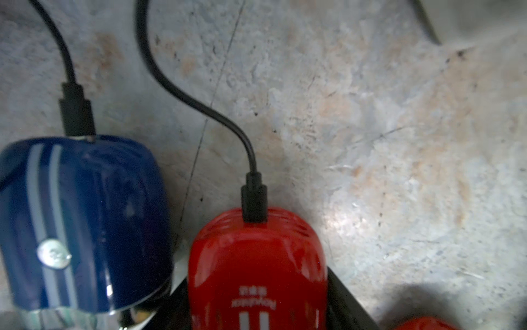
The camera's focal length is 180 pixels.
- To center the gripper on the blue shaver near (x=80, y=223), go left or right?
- Hmm, left.
